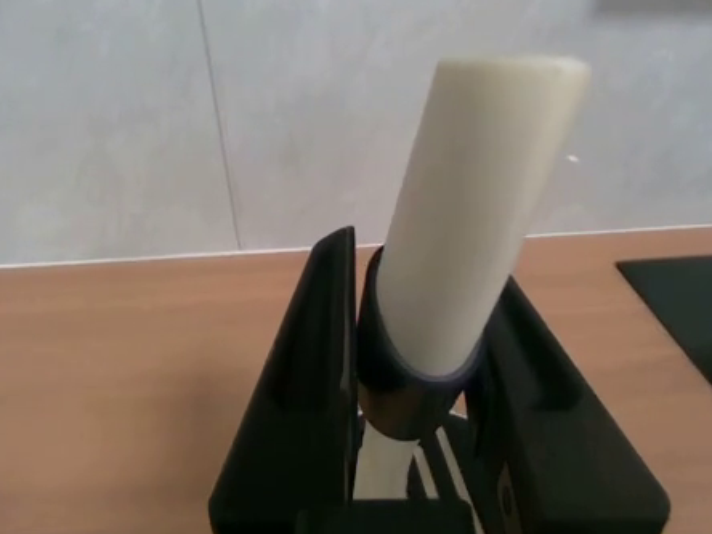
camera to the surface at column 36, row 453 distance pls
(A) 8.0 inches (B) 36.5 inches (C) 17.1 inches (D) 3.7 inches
C
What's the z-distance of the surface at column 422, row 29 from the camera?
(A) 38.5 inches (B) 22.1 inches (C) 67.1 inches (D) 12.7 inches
B
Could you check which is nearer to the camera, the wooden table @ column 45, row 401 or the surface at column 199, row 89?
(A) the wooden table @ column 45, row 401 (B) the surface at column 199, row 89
A
